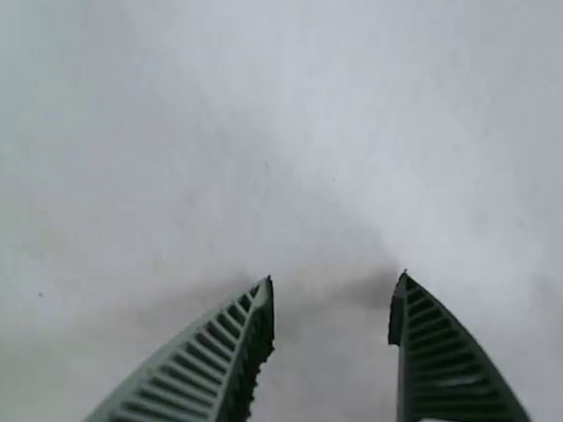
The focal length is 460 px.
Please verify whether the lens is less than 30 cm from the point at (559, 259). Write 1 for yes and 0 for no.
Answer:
1
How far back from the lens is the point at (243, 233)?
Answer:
Around 13.2 cm.
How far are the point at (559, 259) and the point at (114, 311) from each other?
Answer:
approx 12.9 cm
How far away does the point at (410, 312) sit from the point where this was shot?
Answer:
Looks like 10.7 cm.
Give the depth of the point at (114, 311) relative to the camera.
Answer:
About 13.2 cm.
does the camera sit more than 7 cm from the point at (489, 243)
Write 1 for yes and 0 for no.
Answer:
1
